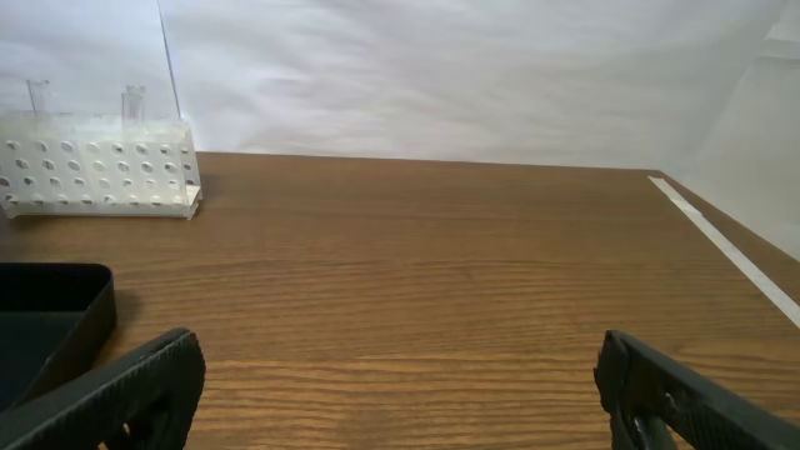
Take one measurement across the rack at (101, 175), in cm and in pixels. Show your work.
True span ≈ 10.4 cm
Edges: (100, 213), (101, 115)
Apparent span = sqrt((101 - 100)^2 + (213 - 115)^2) = 98 px
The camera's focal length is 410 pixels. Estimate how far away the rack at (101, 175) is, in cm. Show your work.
Depth = focal length * true span / apparent span = 410 * 10.4 / 98 = 43.5 cm
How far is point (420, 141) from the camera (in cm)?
62.8
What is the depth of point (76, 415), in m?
0.07
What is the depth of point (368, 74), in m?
0.56
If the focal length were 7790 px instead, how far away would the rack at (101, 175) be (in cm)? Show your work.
Depth = focal length * true span / apparent span = 7790 * 10.4 / 98 = 826.7 cm
